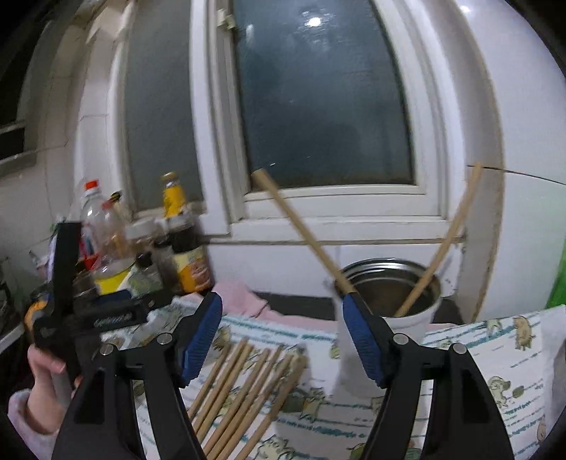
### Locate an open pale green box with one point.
This photo doesn't show any open pale green box.

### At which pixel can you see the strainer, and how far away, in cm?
I can't answer that: there isn't a strainer in the photo.

### Can you tell how far the steel-lined cup is from the camera in cm?
18.4 cm

